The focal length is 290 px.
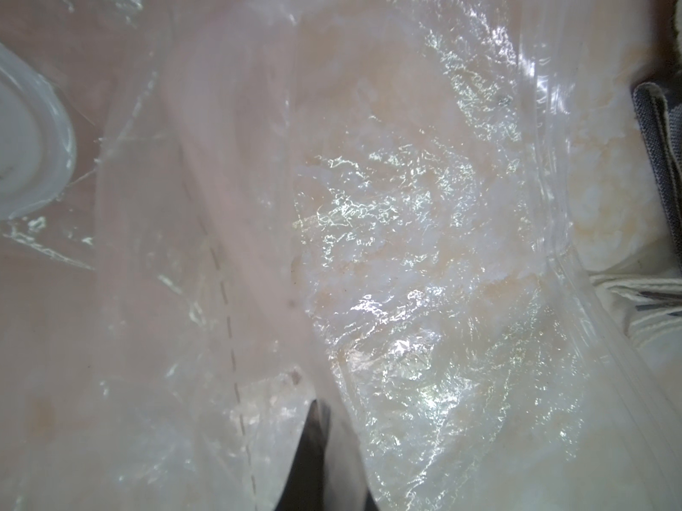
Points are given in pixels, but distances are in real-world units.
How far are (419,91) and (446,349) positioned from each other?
0.150 meters

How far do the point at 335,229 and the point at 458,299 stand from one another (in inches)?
3.63

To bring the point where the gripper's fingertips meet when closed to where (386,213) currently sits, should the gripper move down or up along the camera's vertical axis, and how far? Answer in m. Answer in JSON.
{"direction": "up", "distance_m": 0.072}

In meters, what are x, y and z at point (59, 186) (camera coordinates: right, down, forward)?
(-0.133, -0.030, 0.129)

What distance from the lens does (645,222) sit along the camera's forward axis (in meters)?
0.217

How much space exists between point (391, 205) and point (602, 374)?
0.684 feet

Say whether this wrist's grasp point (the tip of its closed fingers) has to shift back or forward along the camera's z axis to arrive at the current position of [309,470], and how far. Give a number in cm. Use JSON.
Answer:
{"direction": "back", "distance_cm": 3.0}

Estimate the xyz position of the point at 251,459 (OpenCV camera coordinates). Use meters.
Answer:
(-0.054, 0.114, 0.169)

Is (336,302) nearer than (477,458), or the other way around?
(336,302)

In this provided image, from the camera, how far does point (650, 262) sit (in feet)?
0.730

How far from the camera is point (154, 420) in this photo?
6.08 inches

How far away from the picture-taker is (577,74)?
19.0 cm

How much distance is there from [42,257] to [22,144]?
0.049 metres

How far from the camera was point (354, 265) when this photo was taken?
0.547 feet

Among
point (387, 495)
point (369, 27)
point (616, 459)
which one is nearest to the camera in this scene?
point (369, 27)

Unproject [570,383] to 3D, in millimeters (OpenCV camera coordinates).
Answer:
(168, 88, 219)

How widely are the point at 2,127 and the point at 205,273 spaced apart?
0.345 feet

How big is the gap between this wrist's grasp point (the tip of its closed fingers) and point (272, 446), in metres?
0.102

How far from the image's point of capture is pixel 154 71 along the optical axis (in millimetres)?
132

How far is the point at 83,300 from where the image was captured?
139mm

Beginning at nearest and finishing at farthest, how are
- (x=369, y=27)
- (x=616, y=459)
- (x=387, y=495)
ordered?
(x=369, y=27)
(x=387, y=495)
(x=616, y=459)

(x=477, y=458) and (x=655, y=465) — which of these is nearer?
(x=477, y=458)

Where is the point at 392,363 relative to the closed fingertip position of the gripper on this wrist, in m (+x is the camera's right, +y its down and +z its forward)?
(0.036, 0.014, 0.086)

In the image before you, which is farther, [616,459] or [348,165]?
[616,459]

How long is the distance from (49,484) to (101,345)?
7.4 centimetres

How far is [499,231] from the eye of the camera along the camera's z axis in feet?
0.624

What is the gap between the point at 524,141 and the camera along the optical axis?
0.187m
